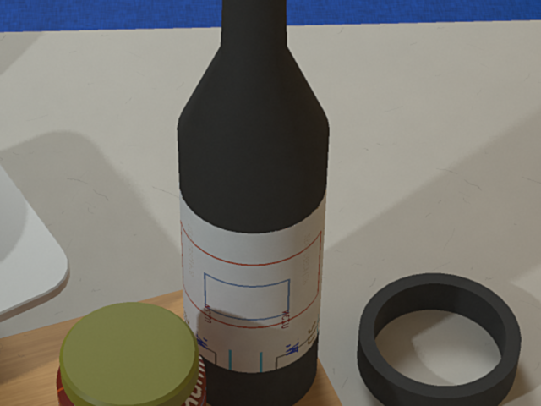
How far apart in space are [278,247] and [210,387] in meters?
0.127

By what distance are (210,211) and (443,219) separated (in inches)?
10.27

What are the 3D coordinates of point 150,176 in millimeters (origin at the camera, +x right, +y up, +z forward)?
(-78, 17, 1044)

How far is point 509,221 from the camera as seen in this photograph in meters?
1.020

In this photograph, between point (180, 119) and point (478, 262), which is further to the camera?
point (478, 262)

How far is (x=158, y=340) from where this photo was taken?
790 millimetres

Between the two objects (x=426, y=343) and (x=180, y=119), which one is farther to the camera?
(x=426, y=343)

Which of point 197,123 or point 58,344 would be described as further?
point 58,344

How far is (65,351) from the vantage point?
2.574ft

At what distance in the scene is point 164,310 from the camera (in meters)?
0.803

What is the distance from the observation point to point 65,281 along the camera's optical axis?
2.882 feet

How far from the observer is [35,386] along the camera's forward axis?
922 millimetres

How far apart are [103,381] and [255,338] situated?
11.5cm

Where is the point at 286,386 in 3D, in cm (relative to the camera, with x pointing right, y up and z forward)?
(0.9, -10.2, 89.9)

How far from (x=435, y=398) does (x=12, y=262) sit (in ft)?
0.802

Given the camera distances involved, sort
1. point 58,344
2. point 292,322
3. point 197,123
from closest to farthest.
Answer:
point 197,123 → point 292,322 → point 58,344

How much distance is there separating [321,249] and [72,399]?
0.520 feet

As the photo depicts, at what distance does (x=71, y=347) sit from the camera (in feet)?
2.580

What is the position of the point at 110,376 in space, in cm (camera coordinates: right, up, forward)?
(-7.7, -8.3, 77.4)

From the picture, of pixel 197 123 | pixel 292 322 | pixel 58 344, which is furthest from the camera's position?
pixel 58 344

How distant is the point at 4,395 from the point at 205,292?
151 mm

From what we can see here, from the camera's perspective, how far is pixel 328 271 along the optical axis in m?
0.988

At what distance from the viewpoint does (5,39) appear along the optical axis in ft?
3.734
